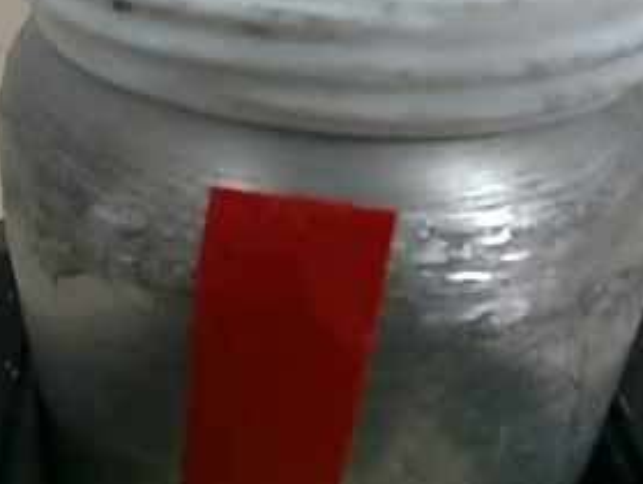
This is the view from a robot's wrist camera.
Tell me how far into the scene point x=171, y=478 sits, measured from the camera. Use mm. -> 60
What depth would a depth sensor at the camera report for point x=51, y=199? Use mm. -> 56
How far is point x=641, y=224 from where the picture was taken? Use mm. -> 62
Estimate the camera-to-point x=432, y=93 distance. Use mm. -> 52
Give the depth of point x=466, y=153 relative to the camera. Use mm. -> 55
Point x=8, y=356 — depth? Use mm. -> 64
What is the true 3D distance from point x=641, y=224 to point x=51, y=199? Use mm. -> 38
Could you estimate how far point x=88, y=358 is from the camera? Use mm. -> 59
